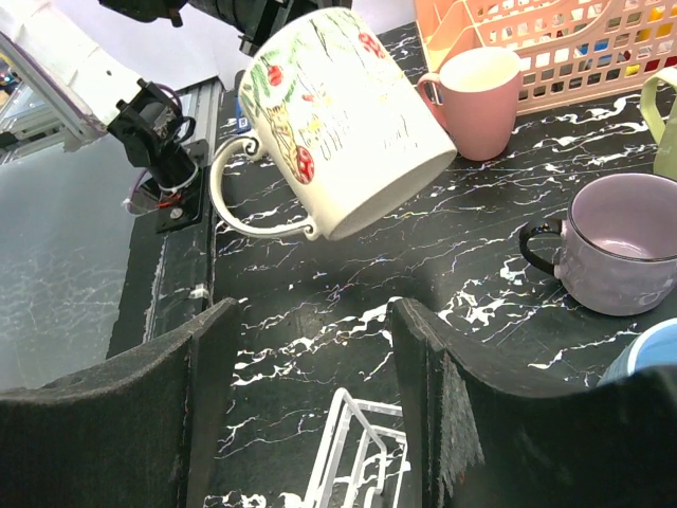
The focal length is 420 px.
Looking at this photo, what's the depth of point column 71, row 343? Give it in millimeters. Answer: Approx. 509 millimeters
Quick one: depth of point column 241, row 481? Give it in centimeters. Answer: Approx. 35.2 centimeters
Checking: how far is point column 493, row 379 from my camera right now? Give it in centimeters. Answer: Approx. 7.4 centimeters
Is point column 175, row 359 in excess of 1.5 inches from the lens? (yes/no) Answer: Yes
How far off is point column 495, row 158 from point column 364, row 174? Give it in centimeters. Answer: Approx. 32.6 centimeters
